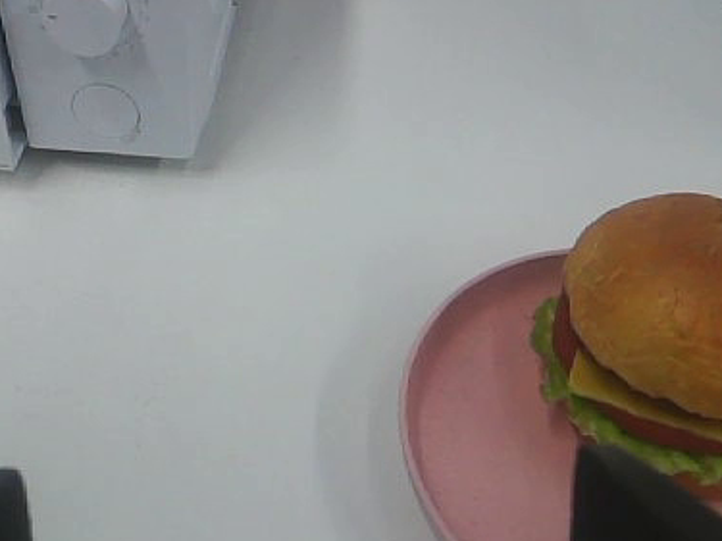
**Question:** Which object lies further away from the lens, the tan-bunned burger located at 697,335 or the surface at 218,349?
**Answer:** The surface at 218,349

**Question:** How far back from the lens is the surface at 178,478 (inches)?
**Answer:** 15.9 in

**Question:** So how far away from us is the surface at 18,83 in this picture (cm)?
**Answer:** 48.7 cm

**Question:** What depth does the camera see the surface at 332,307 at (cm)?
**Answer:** 47.9 cm

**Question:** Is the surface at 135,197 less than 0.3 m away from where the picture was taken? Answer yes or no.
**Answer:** No

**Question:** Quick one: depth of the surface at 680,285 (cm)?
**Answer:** 37.1 cm

